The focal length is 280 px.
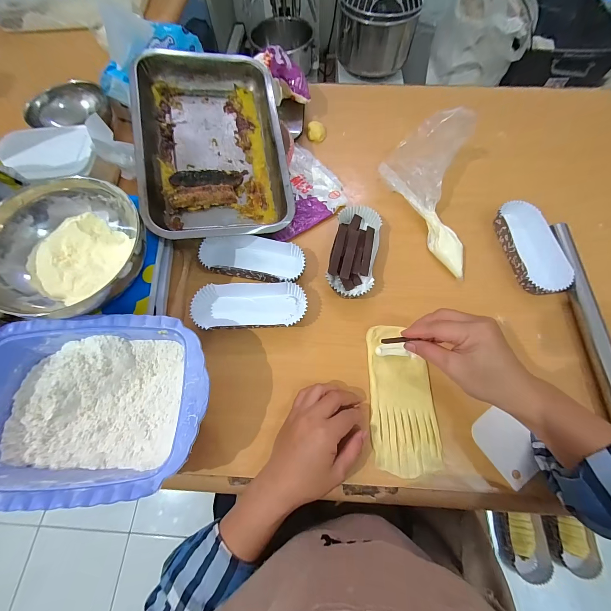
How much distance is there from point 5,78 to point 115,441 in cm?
80.3

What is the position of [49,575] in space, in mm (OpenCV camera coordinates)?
(-1227, 1296, 1322)

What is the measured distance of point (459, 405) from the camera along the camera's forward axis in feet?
1.09

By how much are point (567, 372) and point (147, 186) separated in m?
0.60

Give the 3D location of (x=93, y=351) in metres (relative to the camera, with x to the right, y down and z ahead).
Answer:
(-0.242, 0.052, 0.315)

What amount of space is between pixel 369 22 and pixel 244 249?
57.70 inches

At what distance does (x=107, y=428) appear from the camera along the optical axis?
0.31 meters

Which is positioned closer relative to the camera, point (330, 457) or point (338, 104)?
point (330, 457)

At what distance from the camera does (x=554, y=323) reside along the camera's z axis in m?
0.37

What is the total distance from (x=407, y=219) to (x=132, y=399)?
450mm

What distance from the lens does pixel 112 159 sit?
1.384 ft

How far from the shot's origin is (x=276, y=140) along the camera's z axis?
0.42 metres

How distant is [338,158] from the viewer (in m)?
0.51

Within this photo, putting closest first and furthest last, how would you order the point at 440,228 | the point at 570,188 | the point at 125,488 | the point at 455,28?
1. the point at 125,488
2. the point at 440,228
3. the point at 570,188
4. the point at 455,28

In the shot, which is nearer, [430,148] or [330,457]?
[330,457]

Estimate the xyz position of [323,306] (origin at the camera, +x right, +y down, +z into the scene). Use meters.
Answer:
(0.025, 0.001, 0.386)

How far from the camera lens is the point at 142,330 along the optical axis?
1.039 ft

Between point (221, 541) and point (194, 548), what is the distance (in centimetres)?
3.5

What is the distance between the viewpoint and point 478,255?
0.41m

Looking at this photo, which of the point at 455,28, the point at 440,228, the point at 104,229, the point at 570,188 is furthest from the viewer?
the point at 455,28

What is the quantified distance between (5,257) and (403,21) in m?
1.68

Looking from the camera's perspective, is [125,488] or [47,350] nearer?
[125,488]

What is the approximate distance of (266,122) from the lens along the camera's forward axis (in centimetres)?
44.0
